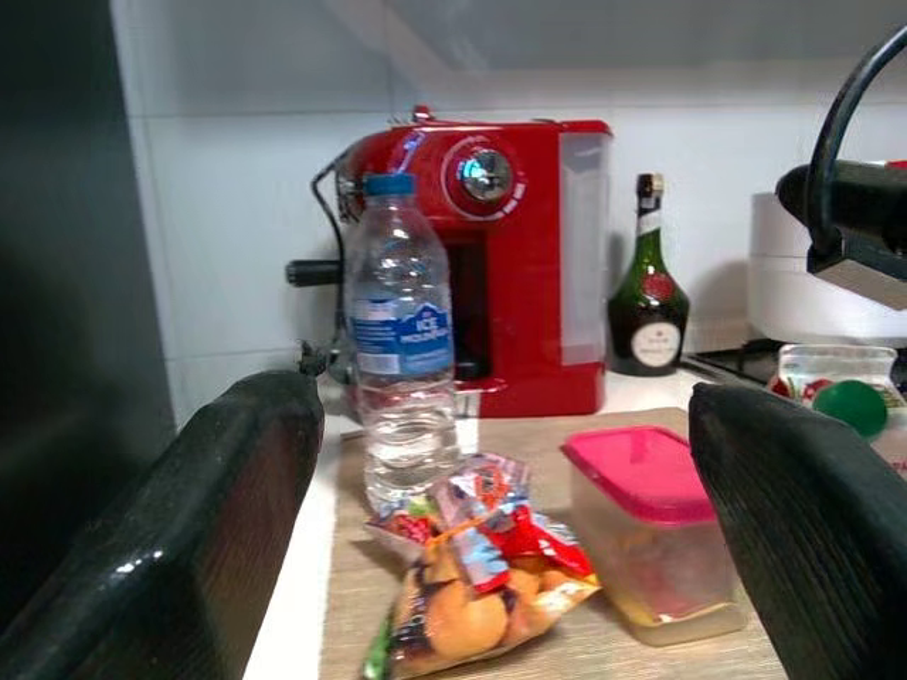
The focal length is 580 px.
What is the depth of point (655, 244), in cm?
68.3
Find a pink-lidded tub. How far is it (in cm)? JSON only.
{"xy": [646, 527], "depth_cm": 23.5}
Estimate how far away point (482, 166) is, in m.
0.498
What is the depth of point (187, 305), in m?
0.682
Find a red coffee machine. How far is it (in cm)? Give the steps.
Position in the image: (512, 194)
Opposite edges: (465, 402), (472, 122)
Apparent span = √((472 − 465)² + (402 − 122)²) = 280 px
True span ≈ 25.0 cm
Distance = focal length × true span / apparent span = 580 × 25.0 / 280 = 51.8 cm
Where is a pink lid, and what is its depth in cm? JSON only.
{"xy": [641, 466], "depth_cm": 27.5}
